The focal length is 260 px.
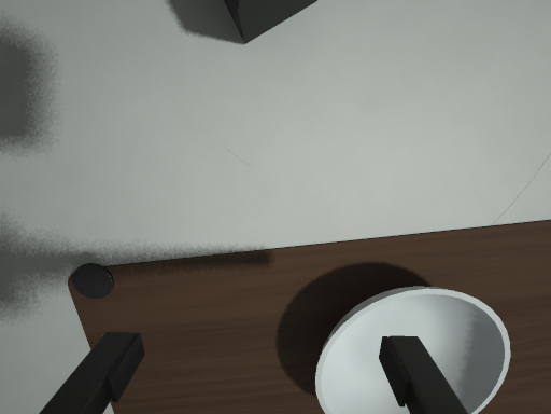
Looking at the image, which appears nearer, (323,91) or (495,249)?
(323,91)

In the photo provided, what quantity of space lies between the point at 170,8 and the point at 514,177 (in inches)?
7.28

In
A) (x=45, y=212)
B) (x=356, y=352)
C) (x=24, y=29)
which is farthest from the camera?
(x=356, y=352)

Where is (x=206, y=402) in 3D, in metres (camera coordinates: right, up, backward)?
(-0.045, -0.127, -0.167)

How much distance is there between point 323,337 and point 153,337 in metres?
0.101

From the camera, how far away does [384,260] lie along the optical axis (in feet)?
0.471

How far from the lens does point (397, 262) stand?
0.473ft

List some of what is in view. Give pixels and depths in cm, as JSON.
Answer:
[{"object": "coin", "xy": [93, 280], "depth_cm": 13.7}, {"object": "bowl", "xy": [442, 330], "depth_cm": 15.2}]

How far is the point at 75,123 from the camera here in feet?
0.389

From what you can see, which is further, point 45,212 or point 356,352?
point 356,352

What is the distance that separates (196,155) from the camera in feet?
0.410

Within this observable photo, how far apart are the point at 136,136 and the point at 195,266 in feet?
0.236

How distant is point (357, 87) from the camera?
0.119 meters

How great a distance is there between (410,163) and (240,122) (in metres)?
0.088

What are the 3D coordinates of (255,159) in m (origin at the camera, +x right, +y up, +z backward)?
(-0.010, 0.024, -0.127)

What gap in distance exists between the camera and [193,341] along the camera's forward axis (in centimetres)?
15.3

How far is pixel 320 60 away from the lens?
11.6cm

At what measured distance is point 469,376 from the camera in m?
0.148
